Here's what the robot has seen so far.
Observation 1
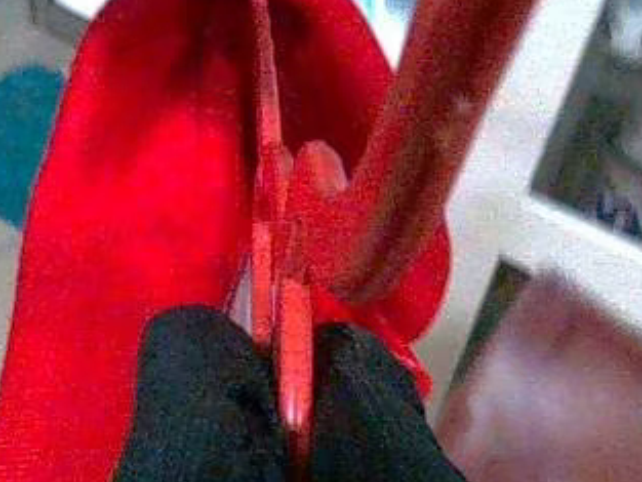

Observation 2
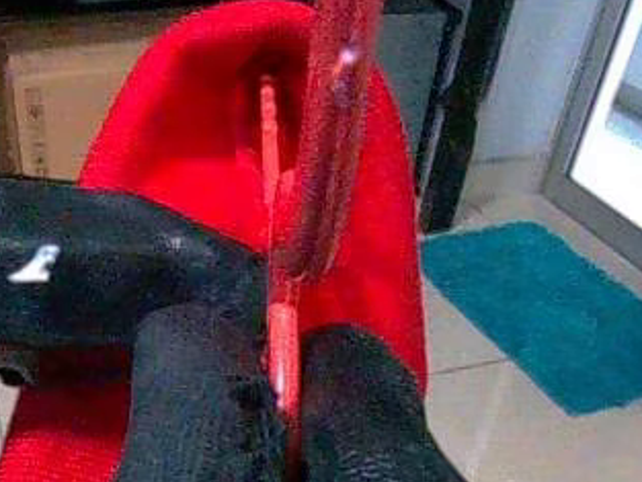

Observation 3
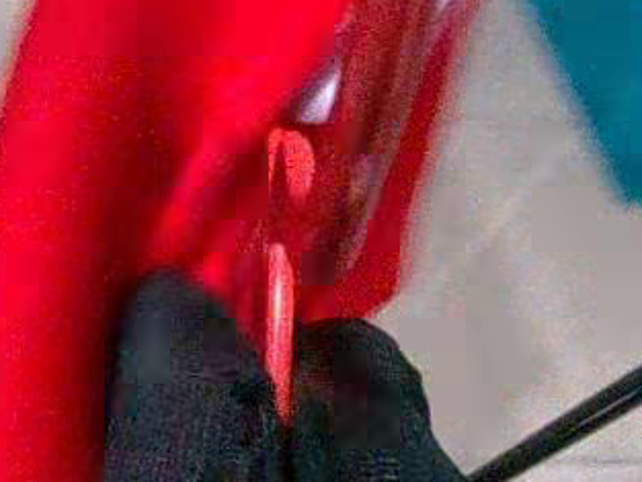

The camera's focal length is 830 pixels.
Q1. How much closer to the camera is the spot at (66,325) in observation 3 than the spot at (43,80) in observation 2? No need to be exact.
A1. 99 centimeters.

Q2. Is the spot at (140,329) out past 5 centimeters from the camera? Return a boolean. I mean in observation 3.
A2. True

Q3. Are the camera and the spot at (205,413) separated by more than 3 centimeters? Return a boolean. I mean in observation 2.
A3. True

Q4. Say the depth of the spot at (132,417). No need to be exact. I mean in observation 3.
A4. 7 centimeters.

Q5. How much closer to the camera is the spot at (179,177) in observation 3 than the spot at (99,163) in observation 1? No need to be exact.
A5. 4 centimeters.

